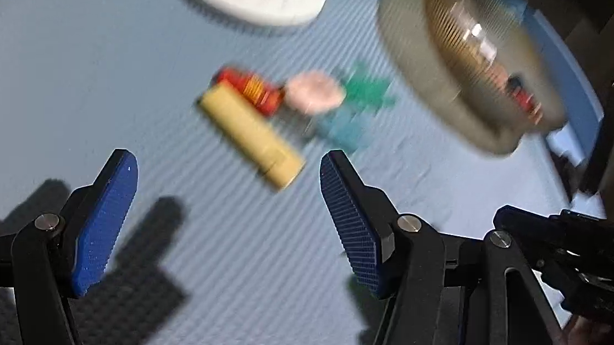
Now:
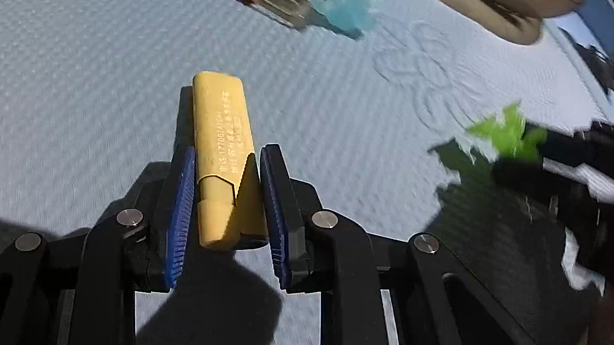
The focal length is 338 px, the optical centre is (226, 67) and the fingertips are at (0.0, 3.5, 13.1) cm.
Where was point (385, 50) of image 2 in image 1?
[370, 167]
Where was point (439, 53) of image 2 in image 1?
[417, 167]
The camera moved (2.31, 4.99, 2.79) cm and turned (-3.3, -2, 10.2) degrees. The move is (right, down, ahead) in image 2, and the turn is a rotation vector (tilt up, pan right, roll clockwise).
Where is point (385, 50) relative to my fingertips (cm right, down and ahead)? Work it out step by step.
Match in image 1: (370, 167)
Lens distortion: too large to triangulate
Depth ≈ 19.4 cm
Right of the camera ≈ 9.9 cm
Down from the camera ≈ -1.1 cm
From the fingertips = (right, down, depth) - fingertips = (9.9, -1.1, 19.4) - (0.0, 3.5, 13.1) = (9.9, -4.6, 6.3) cm
Between the fingers? no
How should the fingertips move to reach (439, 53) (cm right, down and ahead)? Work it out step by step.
Match in image 1: (417, 167)
Lens distortion: too large to triangulate
Depth ≈ 20.2 cm
Right of the camera ≈ 14.8 cm
Down from the camera ≈ -1.0 cm
From the fingertips = (right, down, depth) - fingertips = (14.8, -1.0, 20.2) - (0.0, 3.5, 13.1) = (14.8, -4.5, 7.1) cm
Between the fingers? no
